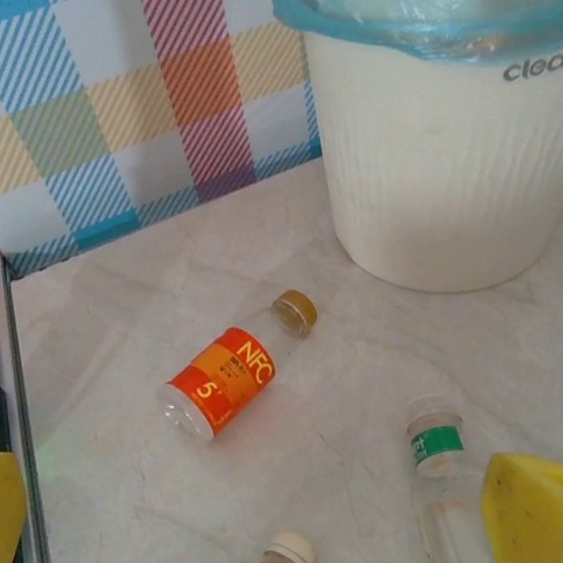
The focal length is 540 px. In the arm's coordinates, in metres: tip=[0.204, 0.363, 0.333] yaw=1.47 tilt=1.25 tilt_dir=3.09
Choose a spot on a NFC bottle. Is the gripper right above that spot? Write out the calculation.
NFC bottle: pixel (224, 381)
Going straight down, the gripper lands: below the picture
Offset right in the picture ≈ -0.058 m
Offset up in the picture ≈ 0.201 m
Picture right, in the arm's axes = (cos(yaw), sin(yaw)) = (cos(1.47), sin(1.47)) = (0.101, 0.995)
Picture up, in the arm's axes = (-sin(yaw), cos(yaw)) = (-0.995, 0.101)
Move = offset right · picture right + offset up · picture up = -0.058 · (0.101, 0.995) + 0.201 · (-0.995, 0.101) = (-0.206, -0.037) m
New position = tip + move = (0.204, 0.363) + (-0.206, -0.037) = (-0.002, 0.326) m
Length of the move = √((-0.206)² + (-0.037)²) = 0.209 m
Lined up (within 0.02 m)? 0.209 ≥ 0.02, so no
